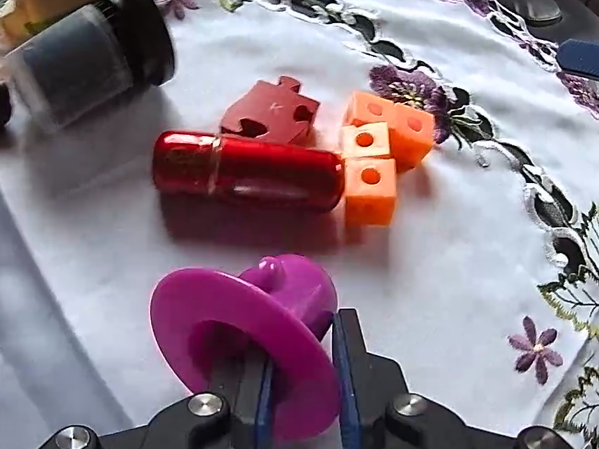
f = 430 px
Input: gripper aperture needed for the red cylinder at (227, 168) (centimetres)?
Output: 2.4 centimetres
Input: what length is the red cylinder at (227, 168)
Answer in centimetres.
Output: 7.1 centimetres
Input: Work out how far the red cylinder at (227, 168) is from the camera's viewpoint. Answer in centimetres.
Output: 15.1 centimetres
